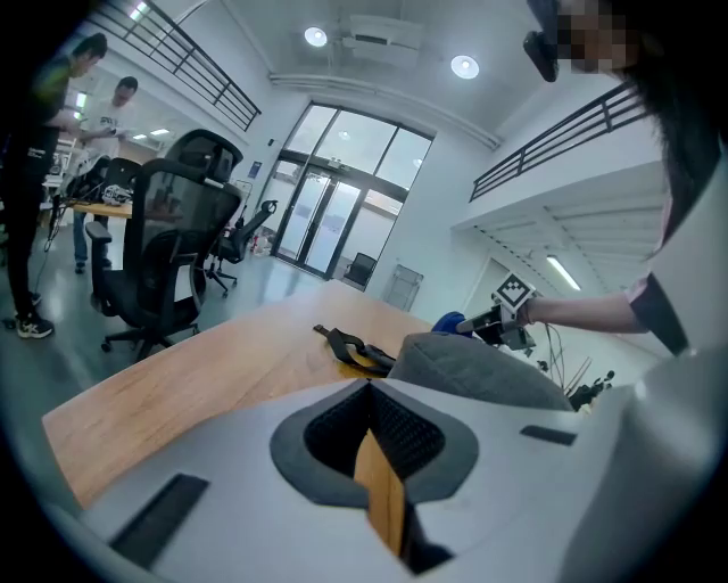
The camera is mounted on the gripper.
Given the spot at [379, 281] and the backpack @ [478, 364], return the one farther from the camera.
The spot at [379, 281]
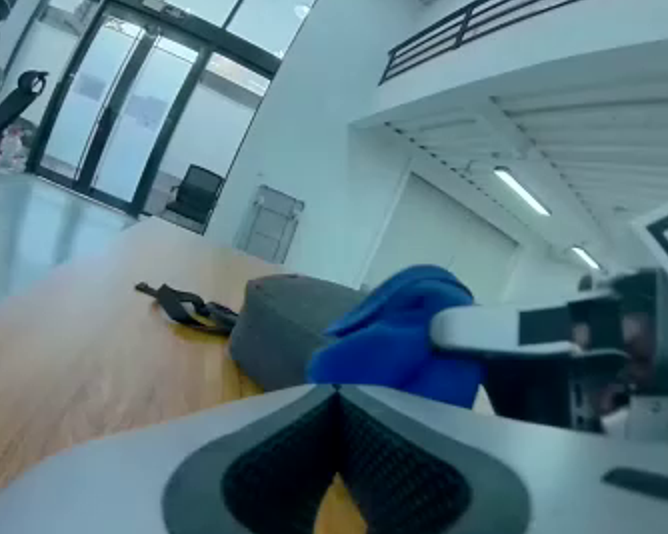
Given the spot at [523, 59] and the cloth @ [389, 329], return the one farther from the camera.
The spot at [523, 59]
